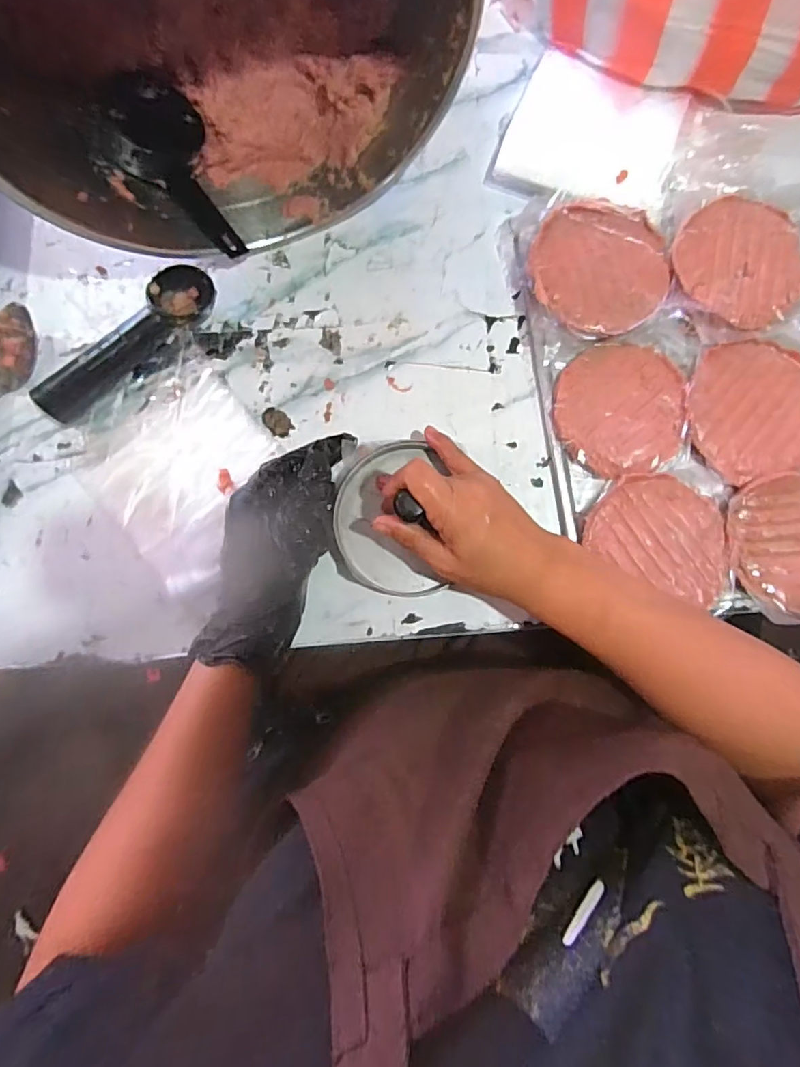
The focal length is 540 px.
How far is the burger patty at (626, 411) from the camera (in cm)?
43.3
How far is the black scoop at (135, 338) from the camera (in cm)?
42.2
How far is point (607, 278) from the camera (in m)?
0.425
